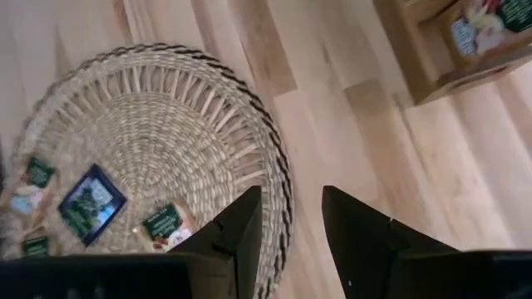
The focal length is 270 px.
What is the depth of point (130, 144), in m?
0.321
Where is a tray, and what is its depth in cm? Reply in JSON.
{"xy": [278, 166], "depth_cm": 28.3}
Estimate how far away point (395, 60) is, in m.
0.277
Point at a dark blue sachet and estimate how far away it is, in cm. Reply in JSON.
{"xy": [91, 203], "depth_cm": 31.5}
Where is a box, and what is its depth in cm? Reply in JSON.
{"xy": [465, 50], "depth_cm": 24.2}
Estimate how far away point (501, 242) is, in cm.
24.1
